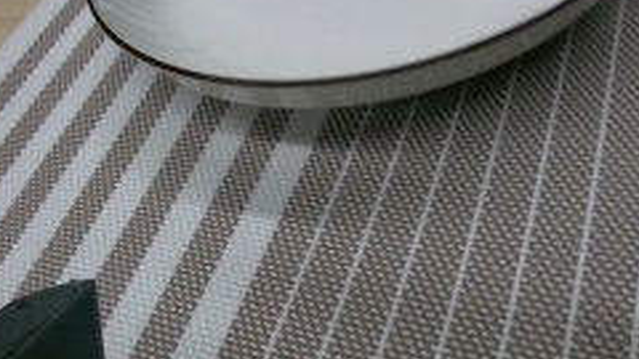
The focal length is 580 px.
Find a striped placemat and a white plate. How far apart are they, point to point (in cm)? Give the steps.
Striped placemat: at (390, 272), depth ≈ 14.2 cm
White plate: at (283, 22), depth ≈ 20.3 cm
Difference across the image ≈ 9.2 cm
Depth difference = 20.3 - 14.2 = 6.1 cm
Total distance = sqrt(difference across the image^2 + depth difference^2) = sqrt(9.2^2 + 6.1^2) = 11.0 cm
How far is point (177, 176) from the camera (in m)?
0.174
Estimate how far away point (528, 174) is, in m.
0.149
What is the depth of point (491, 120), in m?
0.161
